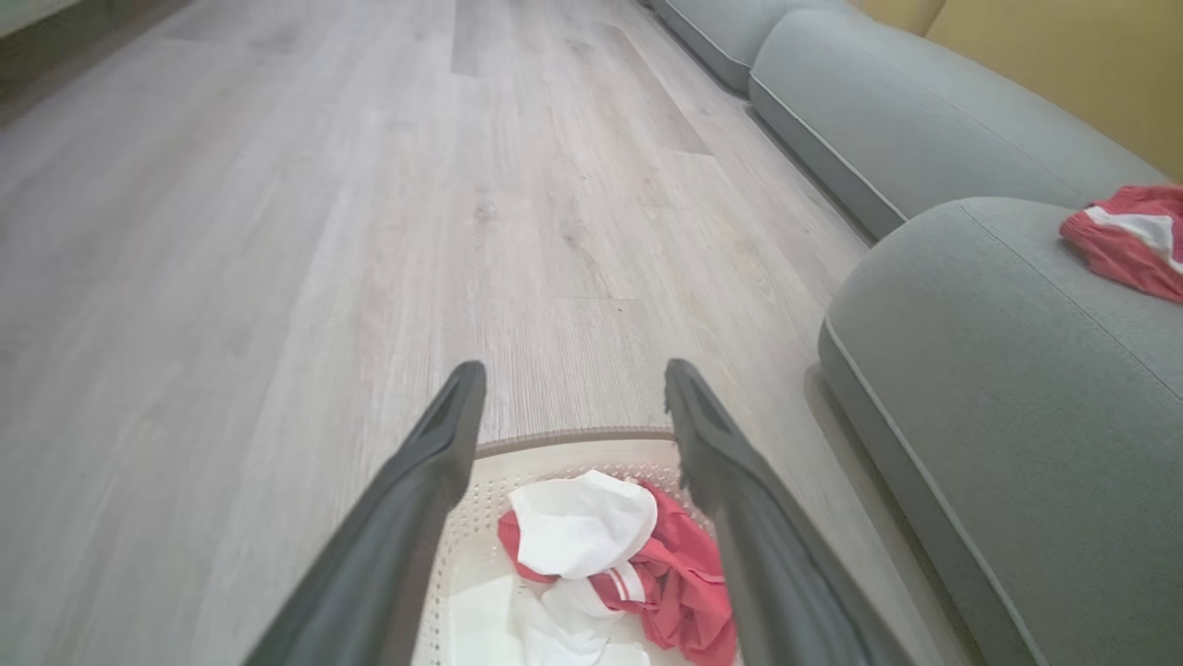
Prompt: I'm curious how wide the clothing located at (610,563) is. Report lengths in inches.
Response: Looks like 3.3 inches.

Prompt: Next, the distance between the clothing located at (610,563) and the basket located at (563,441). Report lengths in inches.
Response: Best guess: 4.6 inches.

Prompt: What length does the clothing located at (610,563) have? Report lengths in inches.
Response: Maybe 5.0 inches.

